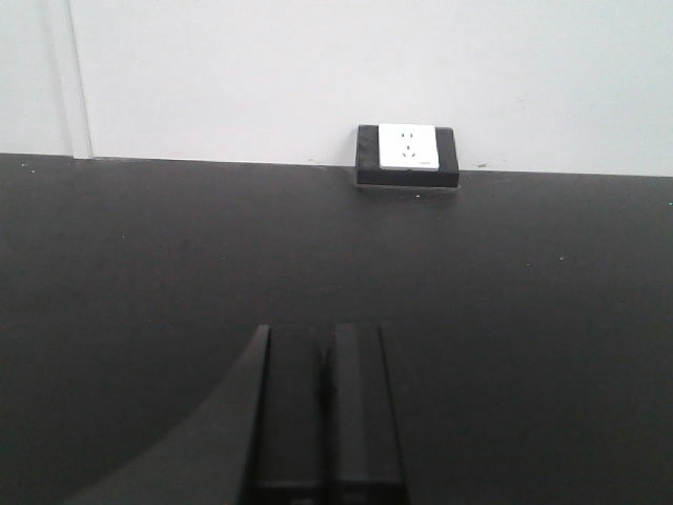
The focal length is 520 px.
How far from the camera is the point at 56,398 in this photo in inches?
13.66

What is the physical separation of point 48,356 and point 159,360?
0.081 m

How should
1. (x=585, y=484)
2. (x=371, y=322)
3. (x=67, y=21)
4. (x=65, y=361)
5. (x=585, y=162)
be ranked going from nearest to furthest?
(x=585, y=484) < (x=65, y=361) < (x=371, y=322) < (x=67, y=21) < (x=585, y=162)

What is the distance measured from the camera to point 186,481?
0.069 m

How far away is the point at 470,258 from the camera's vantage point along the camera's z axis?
551mm

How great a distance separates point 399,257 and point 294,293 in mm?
132

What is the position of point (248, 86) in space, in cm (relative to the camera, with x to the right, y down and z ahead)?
(-11.2, -21.7, 78.4)

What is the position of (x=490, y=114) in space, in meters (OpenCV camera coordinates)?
(0.256, -0.178, 0.794)

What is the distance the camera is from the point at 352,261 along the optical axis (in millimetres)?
536

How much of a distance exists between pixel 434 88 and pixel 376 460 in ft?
2.497

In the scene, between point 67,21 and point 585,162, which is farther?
point 585,162

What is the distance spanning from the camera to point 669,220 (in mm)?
664

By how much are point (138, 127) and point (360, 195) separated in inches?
14.61

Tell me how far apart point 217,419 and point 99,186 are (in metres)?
0.695

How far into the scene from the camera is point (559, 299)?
48.1cm

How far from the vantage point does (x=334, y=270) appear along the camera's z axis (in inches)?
20.38

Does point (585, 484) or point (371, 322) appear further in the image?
point (371, 322)

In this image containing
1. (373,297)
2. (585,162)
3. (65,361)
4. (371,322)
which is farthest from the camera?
(585,162)

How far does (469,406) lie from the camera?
351 mm

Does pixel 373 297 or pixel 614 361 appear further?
pixel 373 297

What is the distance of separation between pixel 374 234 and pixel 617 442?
325mm

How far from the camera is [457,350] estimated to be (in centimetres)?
40.6

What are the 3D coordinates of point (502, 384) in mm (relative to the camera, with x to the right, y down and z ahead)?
(128, 110, 372)
